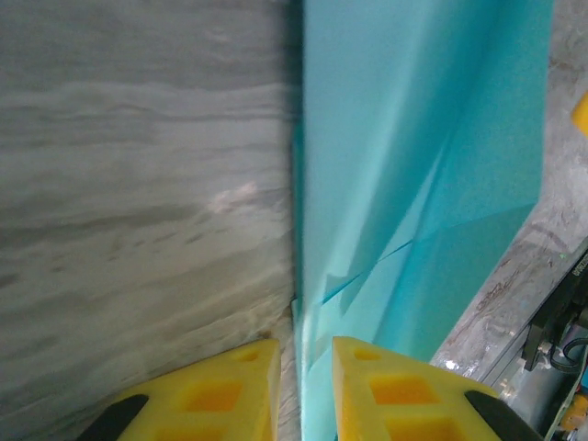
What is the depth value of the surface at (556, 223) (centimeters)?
23.9 centimeters, roughly.

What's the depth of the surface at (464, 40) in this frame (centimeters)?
Around 9.8 centimeters.

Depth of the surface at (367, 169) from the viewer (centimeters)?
9.2 centimeters, roughly.

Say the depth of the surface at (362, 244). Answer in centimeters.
Around 10.2 centimeters.

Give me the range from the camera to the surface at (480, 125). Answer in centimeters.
11.8 centimeters, roughly.

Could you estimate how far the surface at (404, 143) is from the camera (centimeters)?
9.8 centimeters, roughly.

